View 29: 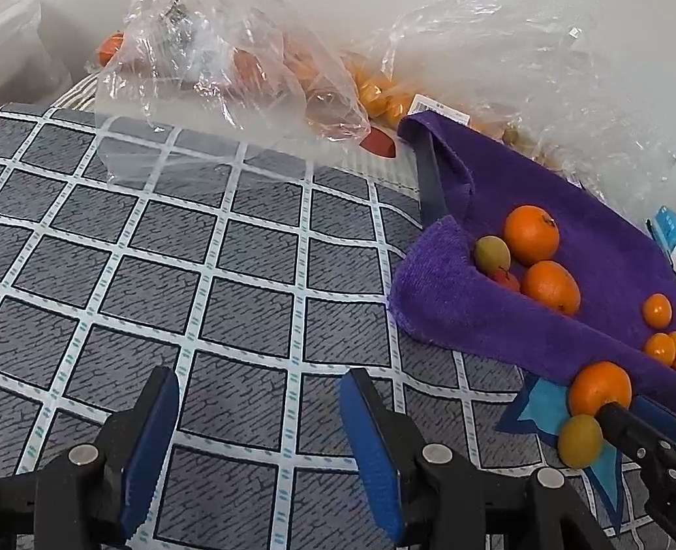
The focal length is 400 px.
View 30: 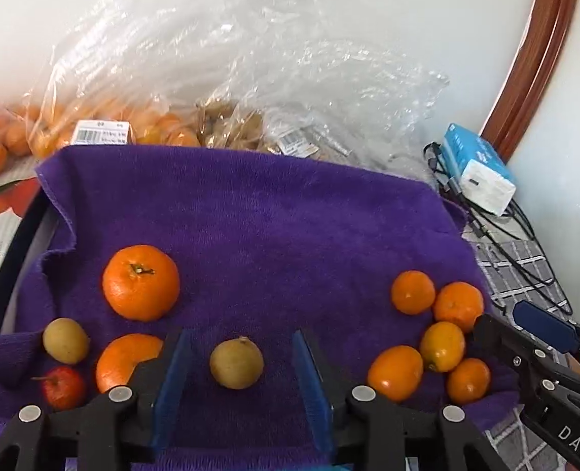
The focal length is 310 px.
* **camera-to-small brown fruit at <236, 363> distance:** 0.136 m
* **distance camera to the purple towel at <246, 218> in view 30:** 0.232 m
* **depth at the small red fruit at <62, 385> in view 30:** 0.103 m
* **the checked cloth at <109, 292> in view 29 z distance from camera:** 0.146 m
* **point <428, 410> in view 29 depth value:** 0.163 m
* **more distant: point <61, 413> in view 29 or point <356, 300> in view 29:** point <356, 300> in view 29
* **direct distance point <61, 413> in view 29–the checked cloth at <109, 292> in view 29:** 0.057 m
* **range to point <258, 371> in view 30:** 0.142 m
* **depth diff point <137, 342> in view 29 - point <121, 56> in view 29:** -0.067 m
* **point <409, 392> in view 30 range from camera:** 0.155 m
